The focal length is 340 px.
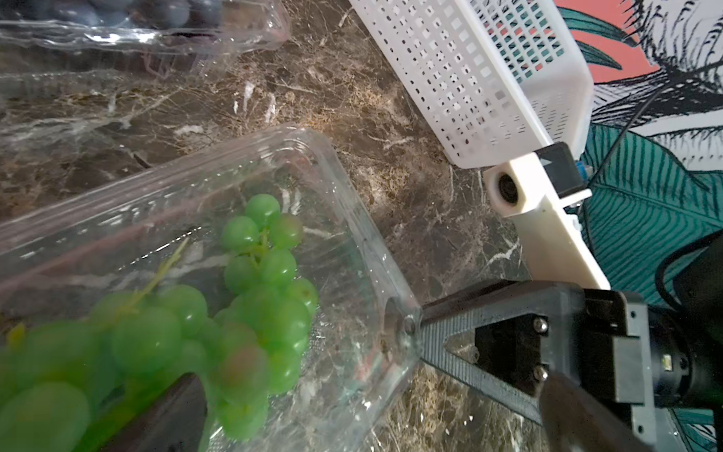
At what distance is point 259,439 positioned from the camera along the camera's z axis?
183 millimetres

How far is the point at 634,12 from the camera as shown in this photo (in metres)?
0.409

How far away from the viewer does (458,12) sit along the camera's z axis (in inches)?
9.48

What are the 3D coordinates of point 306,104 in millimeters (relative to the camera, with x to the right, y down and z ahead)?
(-42, -88, 259)

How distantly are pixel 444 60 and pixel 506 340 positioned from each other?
8.27 inches

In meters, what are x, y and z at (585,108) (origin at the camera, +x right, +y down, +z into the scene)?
(0.238, -0.118, 0.353)

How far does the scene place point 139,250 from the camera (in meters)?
0.171

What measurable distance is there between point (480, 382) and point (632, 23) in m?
0.494

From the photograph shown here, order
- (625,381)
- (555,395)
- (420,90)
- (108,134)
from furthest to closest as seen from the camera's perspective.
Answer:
1. (420,90)
2. (108,134)
3. (625,381)
4. (555,395)

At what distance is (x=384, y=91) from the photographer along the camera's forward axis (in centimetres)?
32.2

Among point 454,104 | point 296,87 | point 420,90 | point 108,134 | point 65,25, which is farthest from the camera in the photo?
point 420,90

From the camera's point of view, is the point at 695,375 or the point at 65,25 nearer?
the point at 65,25

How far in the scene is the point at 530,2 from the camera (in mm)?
408

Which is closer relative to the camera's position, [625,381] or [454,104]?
[625,381]

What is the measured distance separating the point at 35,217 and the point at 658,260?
25.58 inches

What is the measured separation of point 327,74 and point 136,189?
170mm

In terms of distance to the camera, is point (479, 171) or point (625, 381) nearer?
point (625, 381)

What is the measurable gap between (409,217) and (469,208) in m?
0.094

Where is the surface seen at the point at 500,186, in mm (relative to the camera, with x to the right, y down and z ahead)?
(84, -23, 205)

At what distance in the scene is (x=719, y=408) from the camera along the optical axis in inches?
7.64

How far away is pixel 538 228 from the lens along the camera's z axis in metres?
0.202

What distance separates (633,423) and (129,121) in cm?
27.2

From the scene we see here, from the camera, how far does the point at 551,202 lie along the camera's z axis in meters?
0.188
